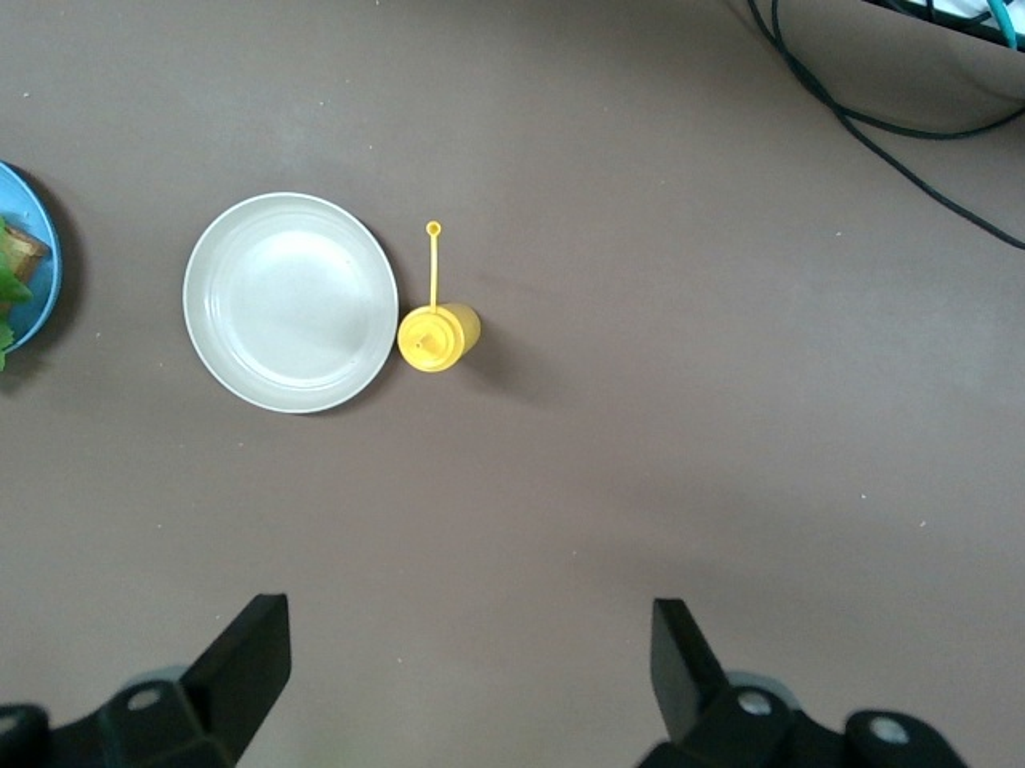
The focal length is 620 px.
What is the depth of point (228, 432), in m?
0.605
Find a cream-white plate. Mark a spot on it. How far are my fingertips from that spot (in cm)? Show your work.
Where the fingertips would meet: pixel (475, 612), depth ≈ 16.4 cm
Cream-white plate: pixel (290, 296), depth ≈ 57.7 cm
Ahead = object depth - fingertip depth = 57.7 - 16.4 = 41.3 cm
Right of the fingertips ≈ -20.0 cm
Down from the fingertips ≈ -14.4 cm
Total distance = √(ahead² + right² + down²) = √(41.3² + (-20.0)² + (-14.4)²) = 48.1 cm
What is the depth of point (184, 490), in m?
0.616
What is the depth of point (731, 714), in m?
0.102
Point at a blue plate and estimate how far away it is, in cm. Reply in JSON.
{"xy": [23, 212], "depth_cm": 57.3}
